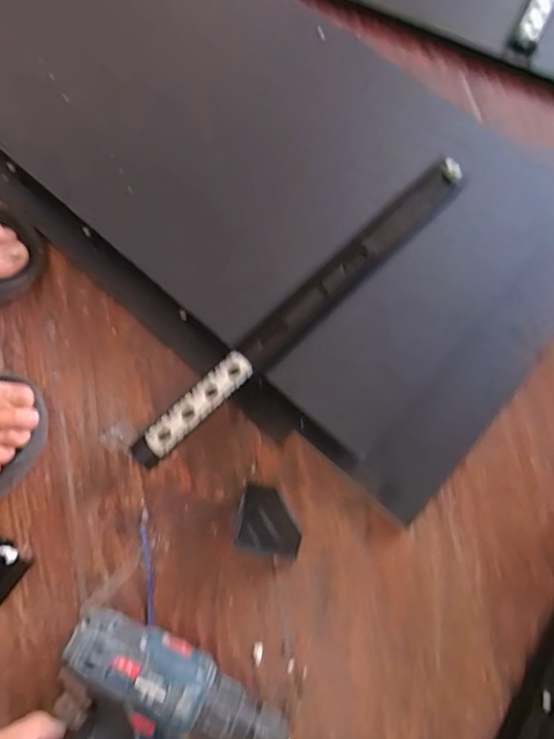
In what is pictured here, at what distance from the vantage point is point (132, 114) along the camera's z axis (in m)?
0.520

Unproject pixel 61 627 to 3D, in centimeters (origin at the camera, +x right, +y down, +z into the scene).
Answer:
(-18.3, 21.9, 42.8)

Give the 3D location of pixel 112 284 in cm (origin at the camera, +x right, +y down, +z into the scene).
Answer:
(-16.3, -8.4, 49.8)

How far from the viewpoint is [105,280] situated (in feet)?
1.639

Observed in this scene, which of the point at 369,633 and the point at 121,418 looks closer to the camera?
the point at 369,633

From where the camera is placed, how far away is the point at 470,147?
485mm

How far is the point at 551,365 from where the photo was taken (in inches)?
18.19

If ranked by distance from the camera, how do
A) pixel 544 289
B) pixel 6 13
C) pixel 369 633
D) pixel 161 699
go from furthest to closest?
pixel 6 13 > pixel 544 289 > pixel 369 633 > pixel 161 699

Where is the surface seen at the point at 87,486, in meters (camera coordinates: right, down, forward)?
(-0.172, 0.106, 0.457)

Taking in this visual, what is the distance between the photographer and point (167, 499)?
454 mm

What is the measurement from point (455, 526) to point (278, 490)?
0.158 m

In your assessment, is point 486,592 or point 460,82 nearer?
point 486,592

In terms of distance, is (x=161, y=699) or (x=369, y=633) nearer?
(x=161, y=699)

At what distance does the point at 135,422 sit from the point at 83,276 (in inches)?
6.25

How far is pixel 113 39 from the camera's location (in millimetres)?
578

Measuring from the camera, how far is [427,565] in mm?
432

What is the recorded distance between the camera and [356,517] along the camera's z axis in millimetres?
444

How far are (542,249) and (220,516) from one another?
0.381 m

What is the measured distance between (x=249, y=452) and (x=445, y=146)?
1.144 ft

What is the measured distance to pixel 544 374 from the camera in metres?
0.461

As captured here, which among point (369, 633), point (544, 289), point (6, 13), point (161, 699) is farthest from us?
point (6, 13)

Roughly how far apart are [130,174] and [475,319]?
34.2 cm

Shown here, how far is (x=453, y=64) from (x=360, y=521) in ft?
1.696
